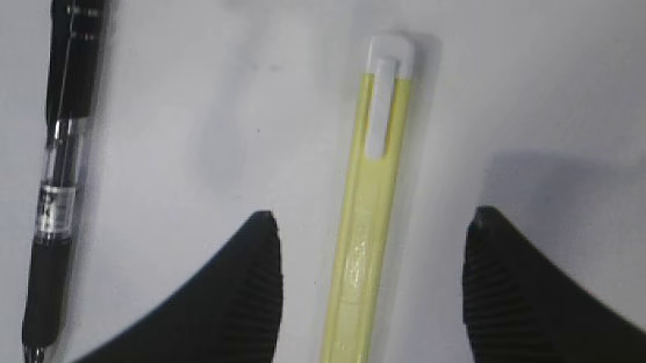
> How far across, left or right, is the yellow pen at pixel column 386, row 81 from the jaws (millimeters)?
right 7
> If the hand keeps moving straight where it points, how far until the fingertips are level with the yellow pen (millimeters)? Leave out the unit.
57
